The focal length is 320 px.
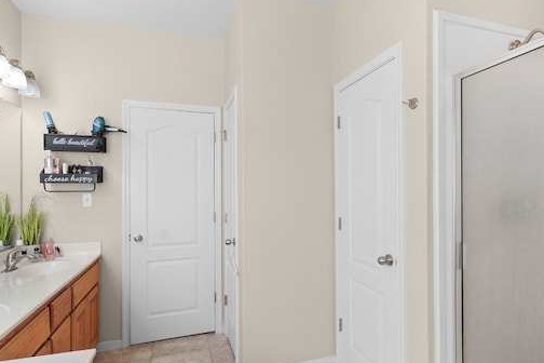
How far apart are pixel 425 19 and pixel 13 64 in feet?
8.74

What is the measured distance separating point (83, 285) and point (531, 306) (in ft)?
8.29

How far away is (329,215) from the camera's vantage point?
2397 millimetres

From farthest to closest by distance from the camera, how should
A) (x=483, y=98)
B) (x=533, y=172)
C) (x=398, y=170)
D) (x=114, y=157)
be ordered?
(x=114, y=157), (x=398, y=170), (x=483, y=98), (x=533, y=172)

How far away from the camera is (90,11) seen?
8.48 ft

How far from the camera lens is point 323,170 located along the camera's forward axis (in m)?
2.40

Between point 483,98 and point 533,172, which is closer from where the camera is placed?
point 533,172

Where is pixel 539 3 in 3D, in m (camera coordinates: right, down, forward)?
(1.46, -0.96, 1.74)

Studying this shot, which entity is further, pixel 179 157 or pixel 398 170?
pixel 179 157

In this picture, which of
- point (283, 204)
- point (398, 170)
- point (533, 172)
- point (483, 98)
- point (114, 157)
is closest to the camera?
point (533, 172)

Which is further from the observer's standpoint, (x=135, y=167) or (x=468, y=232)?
(x=135, y=167)

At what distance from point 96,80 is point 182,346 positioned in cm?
237

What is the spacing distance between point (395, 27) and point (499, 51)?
1.72 feet

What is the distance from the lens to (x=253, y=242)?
2.22 metres

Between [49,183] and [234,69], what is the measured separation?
1711 mm

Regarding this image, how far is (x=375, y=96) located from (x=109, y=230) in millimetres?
2343

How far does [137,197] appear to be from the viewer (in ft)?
9.14

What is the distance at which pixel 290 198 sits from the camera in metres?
2.32

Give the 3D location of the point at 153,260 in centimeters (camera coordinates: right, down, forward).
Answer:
(-104, 71, 282)

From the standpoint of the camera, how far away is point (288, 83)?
92.3 inches

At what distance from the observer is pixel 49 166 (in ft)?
8.21

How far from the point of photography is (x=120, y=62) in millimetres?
2795

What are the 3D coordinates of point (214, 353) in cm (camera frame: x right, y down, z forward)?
(-47, 142, 258)
